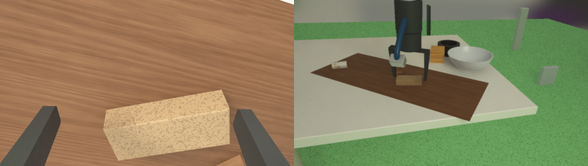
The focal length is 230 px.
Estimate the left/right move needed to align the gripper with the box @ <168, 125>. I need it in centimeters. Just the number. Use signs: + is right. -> 1.4
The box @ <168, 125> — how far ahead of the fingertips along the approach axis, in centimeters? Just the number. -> 2.1
